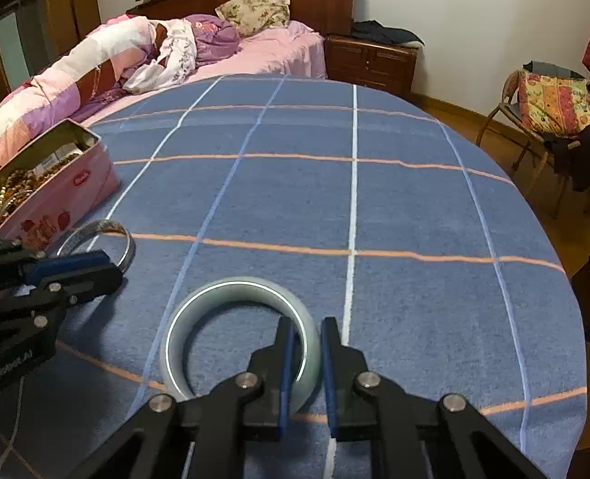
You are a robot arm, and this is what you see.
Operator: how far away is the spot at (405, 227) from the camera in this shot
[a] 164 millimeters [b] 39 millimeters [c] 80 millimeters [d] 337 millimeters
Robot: a
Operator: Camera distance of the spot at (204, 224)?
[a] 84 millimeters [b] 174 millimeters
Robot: b
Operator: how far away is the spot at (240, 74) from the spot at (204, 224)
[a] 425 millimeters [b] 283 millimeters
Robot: b
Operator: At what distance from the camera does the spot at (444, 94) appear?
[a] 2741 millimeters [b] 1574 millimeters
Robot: b
